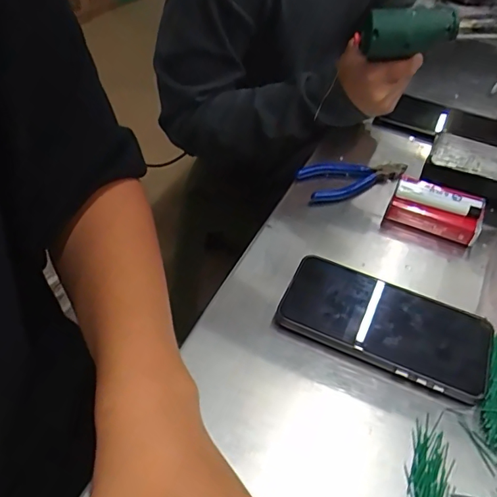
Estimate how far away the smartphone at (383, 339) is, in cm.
38.2
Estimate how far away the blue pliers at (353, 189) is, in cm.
51.5
